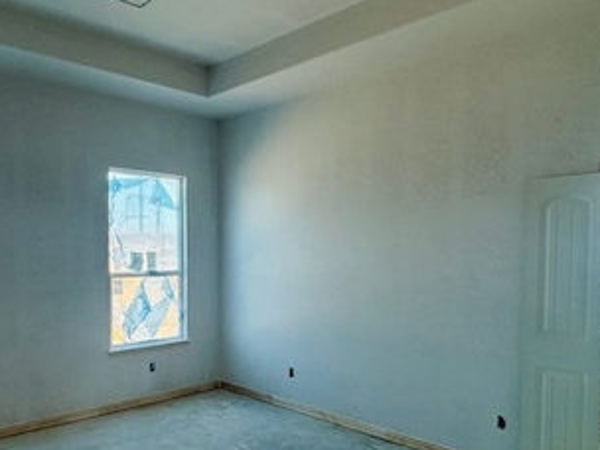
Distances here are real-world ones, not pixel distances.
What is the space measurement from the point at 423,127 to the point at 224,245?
8.94 feet

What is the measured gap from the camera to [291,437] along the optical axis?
175 inches

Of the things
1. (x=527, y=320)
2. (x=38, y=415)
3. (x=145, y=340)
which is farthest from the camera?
(x=145, y=340)

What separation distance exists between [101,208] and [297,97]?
217 centimetres

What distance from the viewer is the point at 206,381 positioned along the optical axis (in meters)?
5.95

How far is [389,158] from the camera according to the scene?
4.63 m

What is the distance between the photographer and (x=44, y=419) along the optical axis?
4563 mm

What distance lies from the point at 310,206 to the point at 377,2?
6.34 feet

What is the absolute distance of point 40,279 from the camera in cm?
467

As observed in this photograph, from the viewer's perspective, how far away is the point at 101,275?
5098mm

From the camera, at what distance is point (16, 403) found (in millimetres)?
4408

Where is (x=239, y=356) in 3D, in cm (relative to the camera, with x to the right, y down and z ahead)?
(-70, 150, 590)

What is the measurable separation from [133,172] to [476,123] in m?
3.27

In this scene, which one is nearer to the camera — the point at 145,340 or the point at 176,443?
the point at 176,443

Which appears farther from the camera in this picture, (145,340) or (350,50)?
(145,340)

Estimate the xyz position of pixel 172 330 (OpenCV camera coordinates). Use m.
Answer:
(-1.43, 1.19, 5.77)

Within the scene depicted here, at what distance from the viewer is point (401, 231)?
14.8 ft

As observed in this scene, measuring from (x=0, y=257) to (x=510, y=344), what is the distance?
4118 millimetres

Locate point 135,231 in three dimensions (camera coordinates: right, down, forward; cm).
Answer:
(-172, 10, 548)

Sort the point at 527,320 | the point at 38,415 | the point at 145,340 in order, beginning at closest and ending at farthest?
the point at 527,320
the point at 38,415
the point at 145,340

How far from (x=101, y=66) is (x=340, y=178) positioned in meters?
2.25

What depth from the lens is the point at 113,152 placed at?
207 inches

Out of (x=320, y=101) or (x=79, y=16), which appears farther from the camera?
(x=320, y=101)
